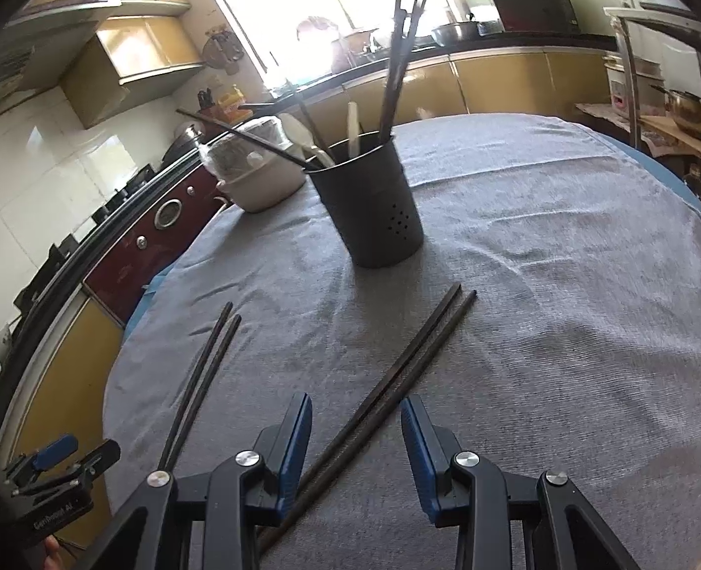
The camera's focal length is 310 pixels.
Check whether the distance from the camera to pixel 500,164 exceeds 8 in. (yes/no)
Yes.
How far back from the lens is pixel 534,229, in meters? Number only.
0.228
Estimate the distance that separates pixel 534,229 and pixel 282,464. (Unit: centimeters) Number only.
25.8
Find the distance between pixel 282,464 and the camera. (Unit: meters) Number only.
0.069
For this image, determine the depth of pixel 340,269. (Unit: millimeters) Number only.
293
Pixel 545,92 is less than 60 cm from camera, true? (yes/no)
No.
